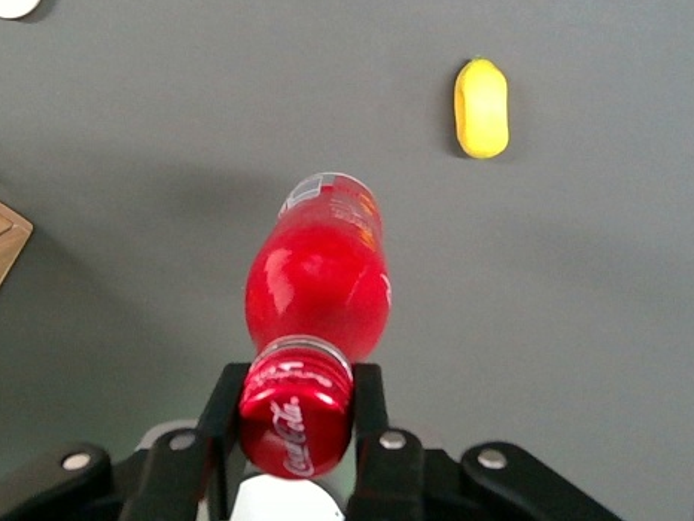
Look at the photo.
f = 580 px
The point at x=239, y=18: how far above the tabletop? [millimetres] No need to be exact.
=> Its height is 0 millimetres.
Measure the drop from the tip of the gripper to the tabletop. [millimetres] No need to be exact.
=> The drop is 397 millimetres.
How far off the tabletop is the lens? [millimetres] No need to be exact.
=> The camera is at 528 millimetres.
